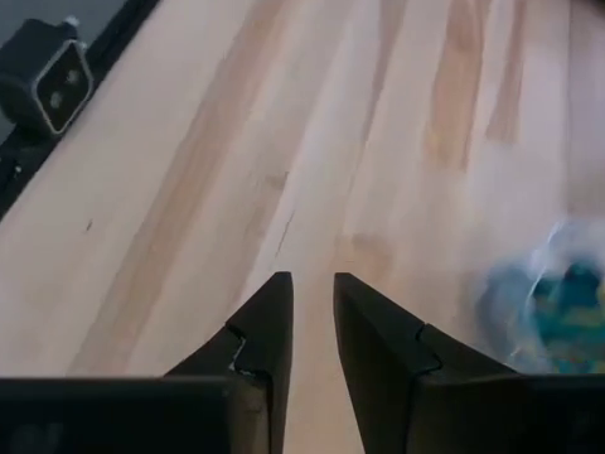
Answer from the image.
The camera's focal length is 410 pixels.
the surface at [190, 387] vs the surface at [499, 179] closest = the surface at [190, 387]
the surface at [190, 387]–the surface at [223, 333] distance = 3.8 centimeters
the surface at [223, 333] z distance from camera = 7.2 centimeters
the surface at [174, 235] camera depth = 24.5 centimeters
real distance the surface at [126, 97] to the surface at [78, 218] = 9.0 centimeters
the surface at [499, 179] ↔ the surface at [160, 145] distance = 26.8 centimeters
